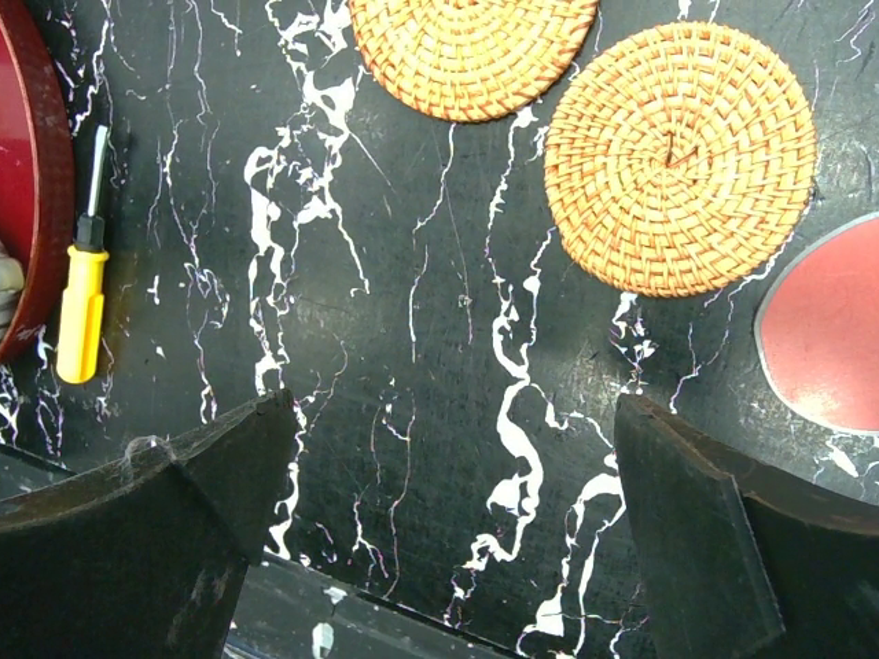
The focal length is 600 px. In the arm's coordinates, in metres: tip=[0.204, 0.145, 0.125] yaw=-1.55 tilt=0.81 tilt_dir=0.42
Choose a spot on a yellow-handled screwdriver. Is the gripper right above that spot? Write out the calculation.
Yellow-handled screwdriver: pixel (80, 316)
Going straight down, the gripper lands at: (558, 342)
Error right in the image ≈ -0.268 m
Error up in the image ≈ 0.003 m
Image right, in the arm's axes = (cos(yaw), sin(yaw)) = (cos(-1.55), sin(-1.55)) = (0.021, -1.000)
Image up, in the arm's axes = (-sin(yaw), cos(yaw)) = (1.000, 0.021)
Move = error right × image right + error up × image up = -0.268 × (0.021, -1.000) + 0.003 × (1.000, 0.021) = (-0.003, 0.268) m
Target = tip + move = (0.204, 0.145) + (-0.003, 0.268) = (0.201, 0.413) m
Distance to move = √((-0.003)² + 0.268²) = 0.268 m
Lined up (within 0.02 m)? 0.268 ≥ 0.02, so no
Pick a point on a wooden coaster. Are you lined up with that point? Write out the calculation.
Wooden coaster: pixel (679, 150)
Going straight down, the gripper lands at: (558, 342)
Error right in the image ≈ 0.047 m
Error up in the image ≈ 0.076 m
Image right, in the arm's axes = (cos(yaw), sin(yaw)) = (cos(-1.55), sin(-1.55)) = (0.021, -1.000)
Image up, in the arm's axes = (-sin(yaw), cos(yaw)) = (1.000, 0.021)
Move = error right × image right + error up × image up = 0.047 × (0.021, -1.000) + 0.076 × (1.000, 0.021) = (0.077, -0.045) m
Target = tip + move = (0.204, 0.145) + (0.077, -0.045) = (0.281, 0.100) m
Distance to move = √(0.077² + (-0.045)²) = 0.089 m
Lined up (within 0.02 m)? 0.089 ≥ 0.02, so no
